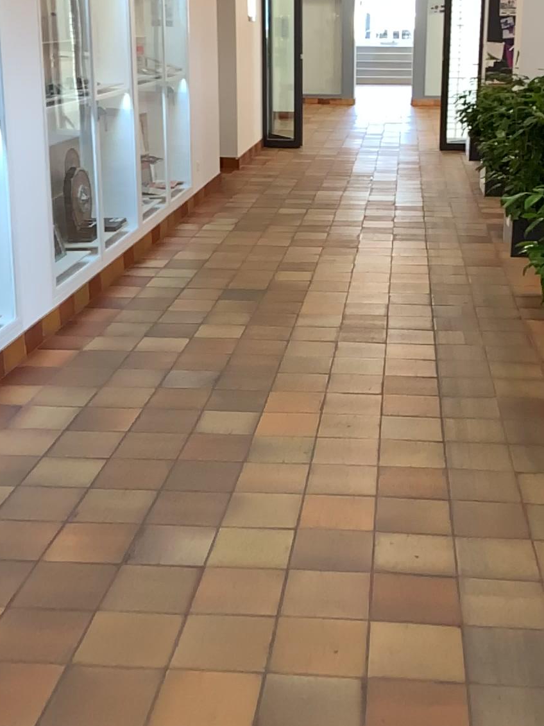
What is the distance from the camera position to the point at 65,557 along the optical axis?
3231 millimetres

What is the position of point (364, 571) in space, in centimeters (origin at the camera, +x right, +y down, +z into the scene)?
(28, 62, 311)

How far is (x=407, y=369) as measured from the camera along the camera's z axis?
476 cm

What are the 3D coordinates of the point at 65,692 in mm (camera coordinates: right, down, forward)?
(-499, 793, 2625)

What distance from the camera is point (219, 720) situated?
2.51 meters

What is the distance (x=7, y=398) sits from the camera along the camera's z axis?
4.48 m

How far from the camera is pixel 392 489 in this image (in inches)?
142

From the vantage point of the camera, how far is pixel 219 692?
261 cm

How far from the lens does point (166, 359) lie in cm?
495

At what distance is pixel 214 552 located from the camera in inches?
128

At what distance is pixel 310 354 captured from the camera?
497cm
